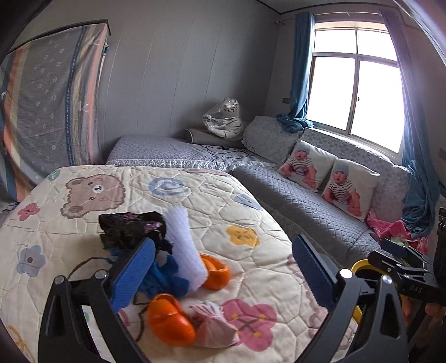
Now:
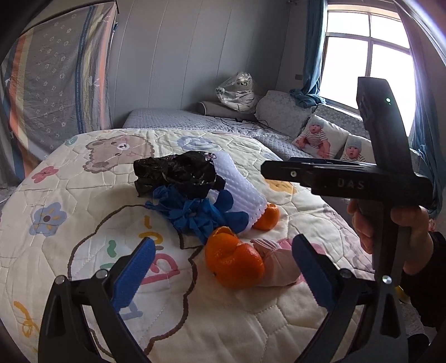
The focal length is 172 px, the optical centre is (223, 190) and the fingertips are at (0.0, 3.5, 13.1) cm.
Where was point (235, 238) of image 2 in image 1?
[172, 305]
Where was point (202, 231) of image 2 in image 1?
[148, 292]
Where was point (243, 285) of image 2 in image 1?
[177, 344]
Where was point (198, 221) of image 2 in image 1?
[145, 282]
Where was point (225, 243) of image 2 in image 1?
[160, 311]
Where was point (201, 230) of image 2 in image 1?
[148, 292]
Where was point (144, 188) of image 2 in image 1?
[107, 242]
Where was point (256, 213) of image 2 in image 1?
[195, 282]
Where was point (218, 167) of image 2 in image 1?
[171, 228]
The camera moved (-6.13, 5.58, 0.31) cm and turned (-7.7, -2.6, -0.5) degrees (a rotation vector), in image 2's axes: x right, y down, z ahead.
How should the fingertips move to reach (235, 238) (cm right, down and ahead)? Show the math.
Same point in image 1: (172, 305)
Lens distortion: too large to triangulate
Estimated depth ≈ 15.9 cm
Right of the camera ≈ 1.2 cm
Down from the camera ≈ 4.6 cm
From the fingertips = (right, down, depth) - fingertips = (1.2, 4.6, 15.9) - (0.0, 3.5, 13.1) = (1.2, 1.1, 2.8) cm
Between the fingers? no
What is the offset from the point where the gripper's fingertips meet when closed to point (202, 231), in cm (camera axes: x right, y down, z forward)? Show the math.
Same point in image 1: (148, 292)
Lens distortion: too large to triangulate
Estimated depth ≈ 18.7 cm
Right of the camera ≈ -2.4 cm
Down from the camera ≈ 4.6 cm
From the fingertips = (right, down, depth) - fingertips = (-2.4, 4.6, 18.7) - (0.0, 3.5, 13.1) = (-2.4, 1.1, 5.6) cm
Between the fingers? no
